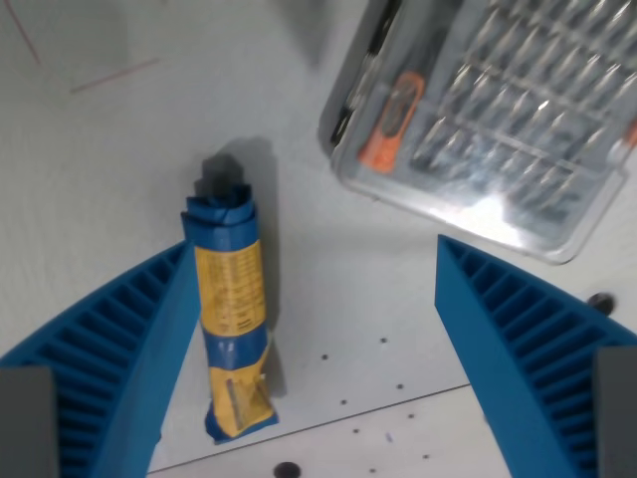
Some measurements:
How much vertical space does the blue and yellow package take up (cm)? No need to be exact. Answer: 3 centimetres.
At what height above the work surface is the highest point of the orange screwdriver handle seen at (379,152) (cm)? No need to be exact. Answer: 2 centimetres.
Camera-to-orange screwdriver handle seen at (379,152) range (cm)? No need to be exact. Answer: 28 centimetres.
